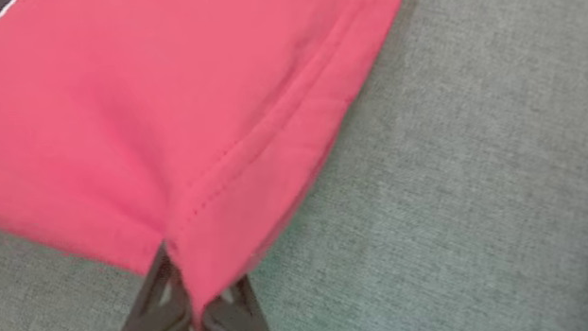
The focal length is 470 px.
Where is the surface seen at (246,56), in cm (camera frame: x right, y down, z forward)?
(-1.8, -4.0, 17.7)

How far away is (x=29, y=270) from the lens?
16.2cm

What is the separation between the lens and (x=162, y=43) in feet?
0.582

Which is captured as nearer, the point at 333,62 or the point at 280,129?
the point at 280,129

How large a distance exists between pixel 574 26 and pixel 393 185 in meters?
0.103

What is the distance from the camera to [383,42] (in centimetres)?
19.3

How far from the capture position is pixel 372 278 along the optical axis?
16.8 centimetres

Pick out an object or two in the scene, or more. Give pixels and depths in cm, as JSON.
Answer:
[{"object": "garment", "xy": [115, 95], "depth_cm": 16.2}]

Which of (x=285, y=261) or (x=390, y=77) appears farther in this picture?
(x=390, y=77)

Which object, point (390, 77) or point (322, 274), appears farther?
point (390, 77)

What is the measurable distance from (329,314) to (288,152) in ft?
0.189

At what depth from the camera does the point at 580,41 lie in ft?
0.694

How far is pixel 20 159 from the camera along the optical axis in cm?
14.2

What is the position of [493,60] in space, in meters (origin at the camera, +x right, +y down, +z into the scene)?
(0.076, -0.040, 0.204)

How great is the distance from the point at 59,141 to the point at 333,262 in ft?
0.345

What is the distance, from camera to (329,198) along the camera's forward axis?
0.581 ft

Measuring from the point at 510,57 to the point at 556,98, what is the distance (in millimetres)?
23

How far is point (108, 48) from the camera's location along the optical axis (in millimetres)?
173
